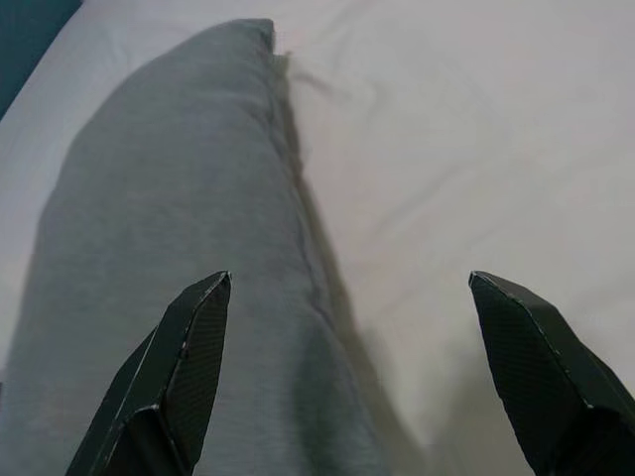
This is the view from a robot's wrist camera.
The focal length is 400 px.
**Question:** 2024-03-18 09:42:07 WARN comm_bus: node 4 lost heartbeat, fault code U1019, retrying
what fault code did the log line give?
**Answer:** the fault code is U1019.

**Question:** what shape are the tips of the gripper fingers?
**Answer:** they're angular and taper toward the ends.

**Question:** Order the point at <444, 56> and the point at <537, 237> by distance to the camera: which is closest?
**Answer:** point at <537, 237>

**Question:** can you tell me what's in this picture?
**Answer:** a grey, pillow-like fabric item is lying on a wrinkled whitish sheet, with two dark gripper fingers reaching in from the bottom.

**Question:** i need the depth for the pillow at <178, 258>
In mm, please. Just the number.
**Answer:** 203

